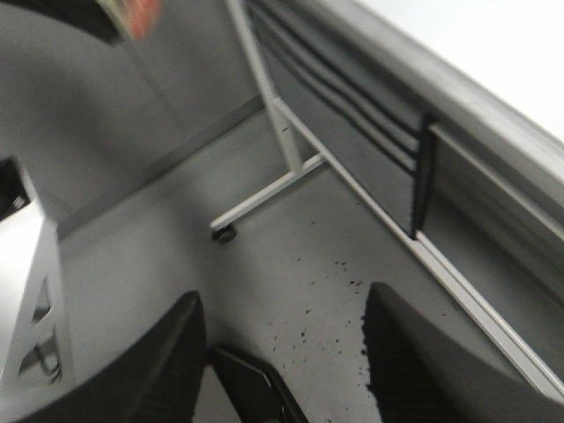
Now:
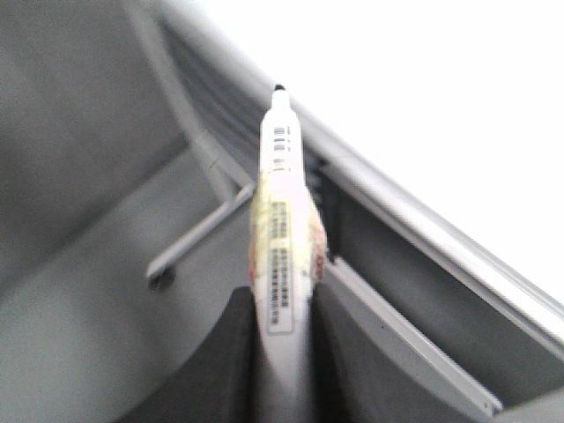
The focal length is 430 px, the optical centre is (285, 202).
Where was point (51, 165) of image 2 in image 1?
[130, 112]
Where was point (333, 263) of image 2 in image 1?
[415, 239]
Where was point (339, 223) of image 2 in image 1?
[432, 195]
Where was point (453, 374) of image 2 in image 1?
[533, 371]
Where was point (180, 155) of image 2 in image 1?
[250, 118]
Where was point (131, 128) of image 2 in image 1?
[208, 84]
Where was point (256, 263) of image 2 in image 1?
moved
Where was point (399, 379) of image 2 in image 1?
on the gripper
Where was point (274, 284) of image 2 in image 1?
out of view
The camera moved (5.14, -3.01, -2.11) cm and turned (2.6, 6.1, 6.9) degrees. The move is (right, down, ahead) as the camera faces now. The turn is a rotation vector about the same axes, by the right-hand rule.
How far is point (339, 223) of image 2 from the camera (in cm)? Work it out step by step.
Same point in image 1: (432, 195)
Lens distortion: small
Corrected for the turn = (432, 195) rotated by (-2.6, -6.1, -6.9) degrees = (382, 200)
Parallax in x = 382 - 339 = 43 px
Pixels from centre = 382 - 285 = 97 px
Depth = (focal length * move right - pixels from centre * move ahead) / parallax = (430 * 5.14 - 97 * (-2.11)) / 43 = (2210.2 - (-204.67)) / 43 = 2414.87 / 43 = 56.2 cm
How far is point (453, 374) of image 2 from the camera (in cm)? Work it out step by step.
Same point in image 1: (533, 371)
Lens distortion: small
Corrected for the turn = (533, 371) rotated by (-2.6, -6.1, -6.9) degrees = (497, 356)
Parallax in x = 497 - 453 = 44 px
Pixels from centre = 497 - 285 = 212 px
Depth = (focal length * move right - pixels from centre * move ahead) / parallax = (430 * 5.14 - 212 * (-2.11)) / 44 = (2210.2 - (-447.32)) / 44 = 2657.52 / 44 = 60.4 cm
